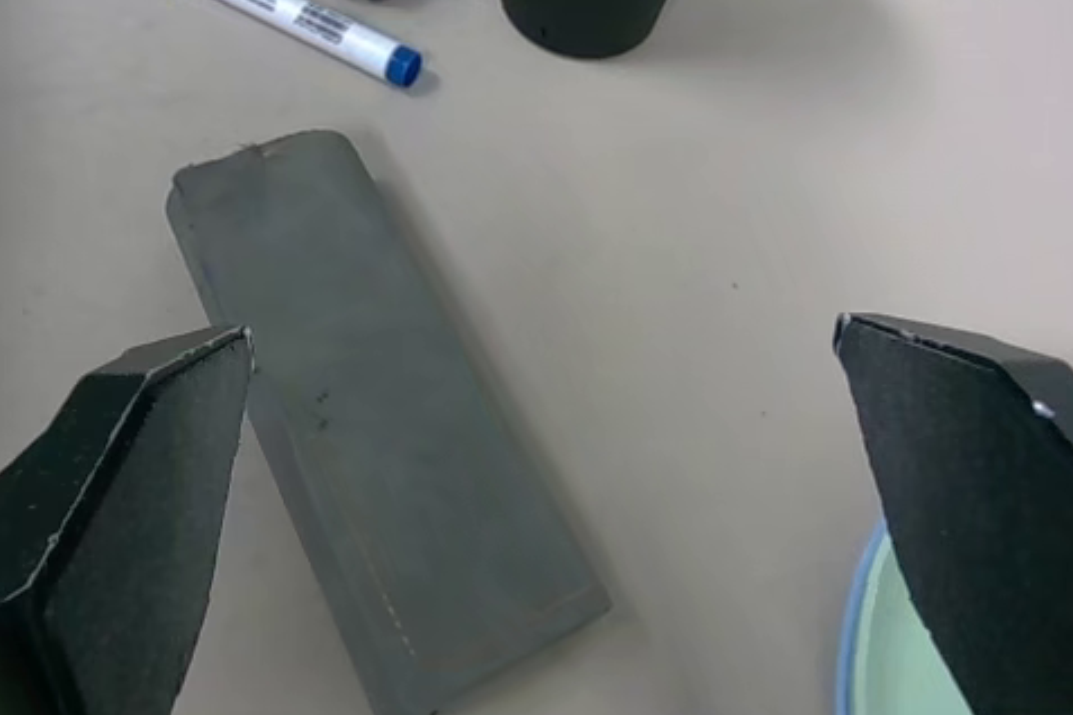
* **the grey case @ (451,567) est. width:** 5.7 centimeters
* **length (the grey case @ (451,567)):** 15.5 centimeters
